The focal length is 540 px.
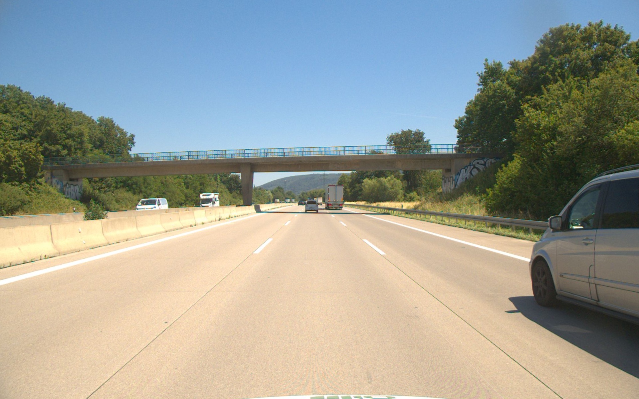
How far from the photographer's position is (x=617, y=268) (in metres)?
6.20

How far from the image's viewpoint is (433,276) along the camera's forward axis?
36.4ft

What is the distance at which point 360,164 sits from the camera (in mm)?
64515

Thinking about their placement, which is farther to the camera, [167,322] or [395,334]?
[167,322]

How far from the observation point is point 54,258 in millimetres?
13828

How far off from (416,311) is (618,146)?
20.8 metres

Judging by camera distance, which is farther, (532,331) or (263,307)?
(263,307)

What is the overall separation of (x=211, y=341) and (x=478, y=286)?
18.6 feet

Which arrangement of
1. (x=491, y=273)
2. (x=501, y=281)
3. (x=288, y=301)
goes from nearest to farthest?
(x=288, y=301), (x=501, y=281), (x=491, y=273)

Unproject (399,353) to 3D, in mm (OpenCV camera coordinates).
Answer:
(754, 1511, 5399)

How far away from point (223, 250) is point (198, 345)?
10843mm

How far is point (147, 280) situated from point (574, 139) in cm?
2134

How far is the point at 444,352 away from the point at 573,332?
2.00m

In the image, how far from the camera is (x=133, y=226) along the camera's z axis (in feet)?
68.5

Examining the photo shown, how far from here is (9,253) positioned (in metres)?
12.2

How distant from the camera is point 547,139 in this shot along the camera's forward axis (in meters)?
31.0

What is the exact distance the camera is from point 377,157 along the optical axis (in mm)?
62159

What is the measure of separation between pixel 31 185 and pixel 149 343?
69.2m

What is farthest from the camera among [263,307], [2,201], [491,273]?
[2,201]

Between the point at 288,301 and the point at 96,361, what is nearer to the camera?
the point at 96,361

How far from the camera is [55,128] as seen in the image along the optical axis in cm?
7898

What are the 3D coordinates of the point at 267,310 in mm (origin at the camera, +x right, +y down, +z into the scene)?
(-806, 1538, 7613)

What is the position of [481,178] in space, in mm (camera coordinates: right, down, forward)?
(16625, -1806, 56974)
